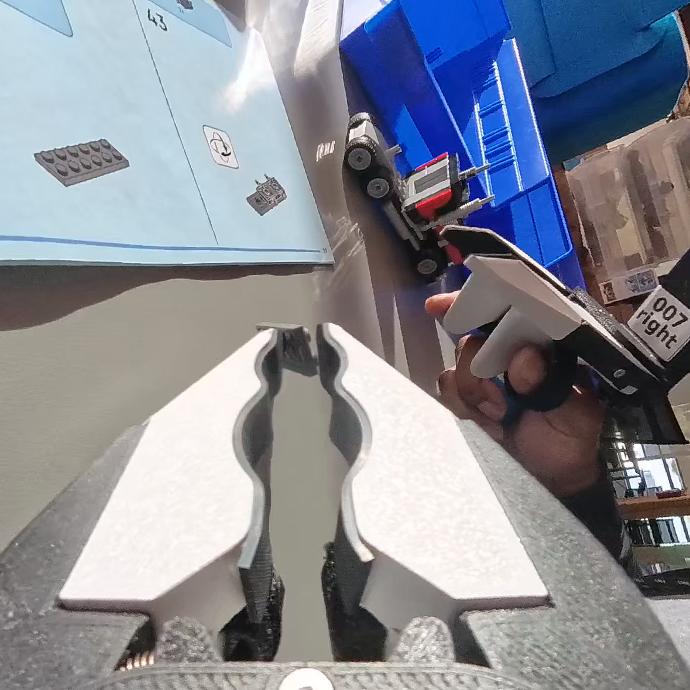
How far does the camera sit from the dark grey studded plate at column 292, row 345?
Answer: roughly 147 mm
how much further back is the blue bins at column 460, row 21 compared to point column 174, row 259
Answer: roughly 447 mm
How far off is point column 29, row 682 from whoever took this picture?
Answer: roughly 49 mm
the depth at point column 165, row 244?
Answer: roughly 154 mm
